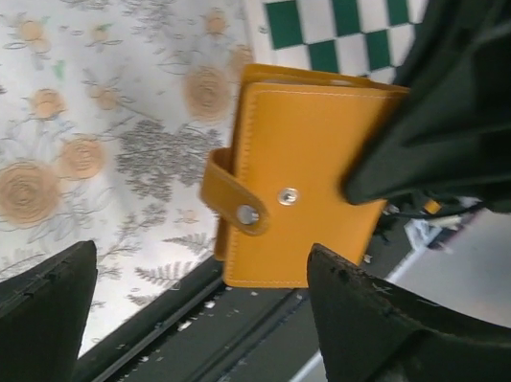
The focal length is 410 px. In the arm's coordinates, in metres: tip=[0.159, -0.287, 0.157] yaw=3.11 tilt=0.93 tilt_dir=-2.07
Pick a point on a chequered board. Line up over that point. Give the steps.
Chequered board: at (333, 12)
Going straight down, the gripper lands at: (87, 211)
Error right in the picture ≈ 0.217 m
Error up in the picture ≈ 0.167 m
Picture right, in the arm's axes = (cos(yaw), sin(yaw)) = (cos(3.11), sin(3.11)) = (-1.000, 0.032)
Picture up, in the arm's axes = (-sin(yaw), cos(yaw)) = (-0.032, -1.000)
Move = error right × picture right + error up × picture up = 0.217 × (-1.000, 0.032) + 0.167 × (-0.032, -1.000) = (-0.222, -0.160) m
New position = tip + move = (0.159, -0.287) + (-0.222, -0.160) = (-0.063, -0.447) m
Length of the move = √((-0.222)² + (-0.160)²) = 0.274 m
Lined up to begin with (within 0.02 m)? 0.274 ≥ 0.02, so no
